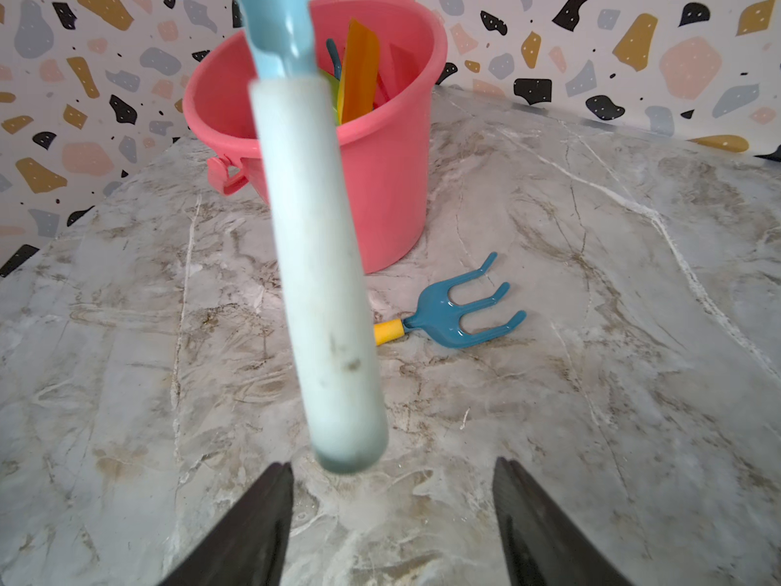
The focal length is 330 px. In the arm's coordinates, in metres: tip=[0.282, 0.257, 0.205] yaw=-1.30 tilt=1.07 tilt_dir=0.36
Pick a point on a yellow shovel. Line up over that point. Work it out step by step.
Yellow shovel: pixel (361, 71)
Spot straight below the gripper: (435, 513)
Error right in the image ≈ -0.038 m
Error up in the image ≈ 0.299 m
Image right, in the arm's axes = (cos(yaw), sin(yaw)) = (cos(-1.30), sin(-1.30)) = (0.267, -0.964)
Image up, in the arm's axes = (-sin(yaw), cos(yaw)) = (0.964, 0.267)
Move = error right × image right + error up × image up = -0.038 × (0.267, -0.964) + 0.299 × (0.964, 0.267) = (0.278, 0.116) m
Target = tip + move = (0.282, 0.257) + (0.278, 0.116) = (0.560, 0.373) m
Distance to move = √(0.278² + 0.116²) = 0.301 m
Lined up to begin with (within 0.02 m)? 0.301 ≥ 0.02, so no
